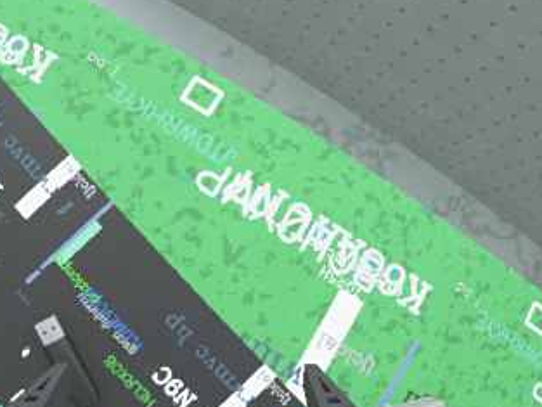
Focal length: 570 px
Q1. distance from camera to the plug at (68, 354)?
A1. 0.266 m

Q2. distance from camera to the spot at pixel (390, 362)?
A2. 0.310 m

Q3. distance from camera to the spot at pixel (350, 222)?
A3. 0.316 m

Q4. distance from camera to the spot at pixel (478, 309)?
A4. 0.326 m

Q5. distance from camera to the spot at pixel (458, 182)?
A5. 1.081 m

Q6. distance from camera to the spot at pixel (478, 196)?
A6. 1.081 m

